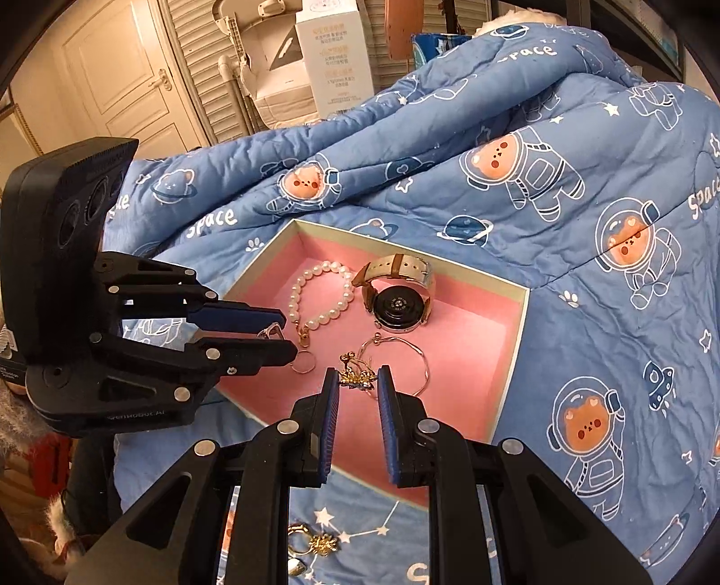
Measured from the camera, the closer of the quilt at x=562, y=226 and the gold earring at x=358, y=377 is the gold earring.
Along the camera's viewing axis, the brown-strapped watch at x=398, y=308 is 20.8 cm out.
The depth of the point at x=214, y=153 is 24.9 cm.
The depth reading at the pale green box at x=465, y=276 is 18.2 cm.
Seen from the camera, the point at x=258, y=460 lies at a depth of 6.2 cm.
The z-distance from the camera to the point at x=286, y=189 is 26.9 cm.
